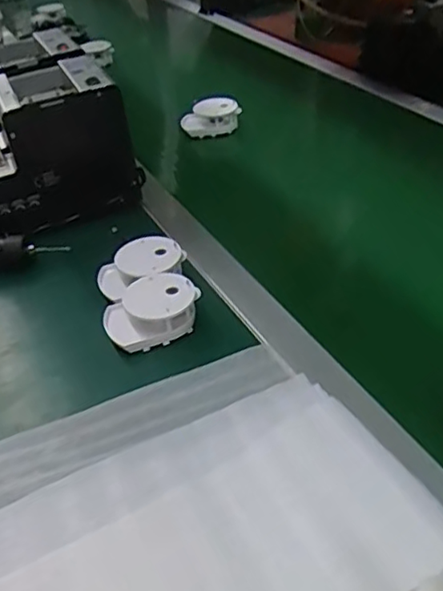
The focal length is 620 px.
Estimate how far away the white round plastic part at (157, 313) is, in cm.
55.8
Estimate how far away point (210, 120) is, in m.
0.894
